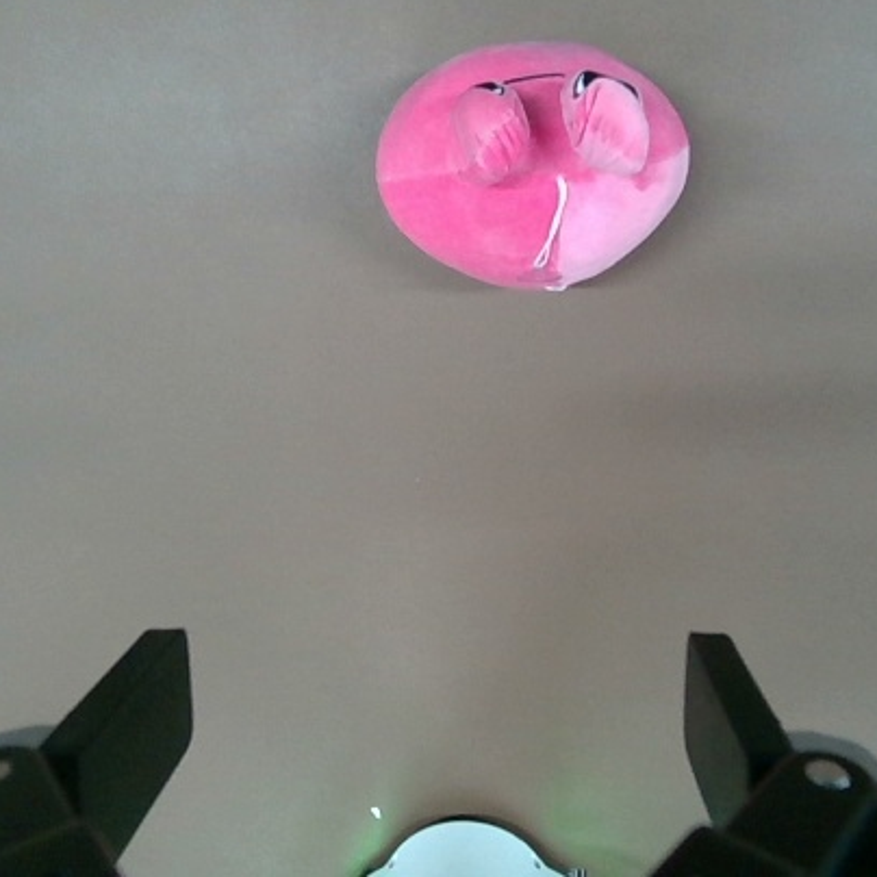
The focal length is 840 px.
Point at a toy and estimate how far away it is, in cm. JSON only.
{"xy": [535, 159], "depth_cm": 45.6}
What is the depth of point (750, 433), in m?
0.63
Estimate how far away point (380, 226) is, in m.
0.60
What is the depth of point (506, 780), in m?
0.70
